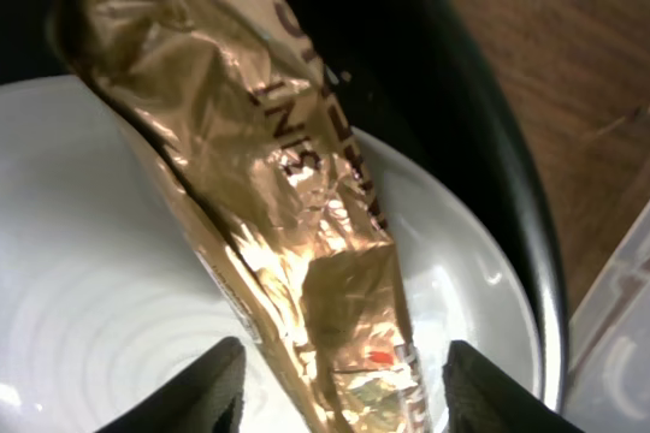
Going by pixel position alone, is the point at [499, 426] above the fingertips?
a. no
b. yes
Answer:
a
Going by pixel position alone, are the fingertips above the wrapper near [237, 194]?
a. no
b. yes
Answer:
a
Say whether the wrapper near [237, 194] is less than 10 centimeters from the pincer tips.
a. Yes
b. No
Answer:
a
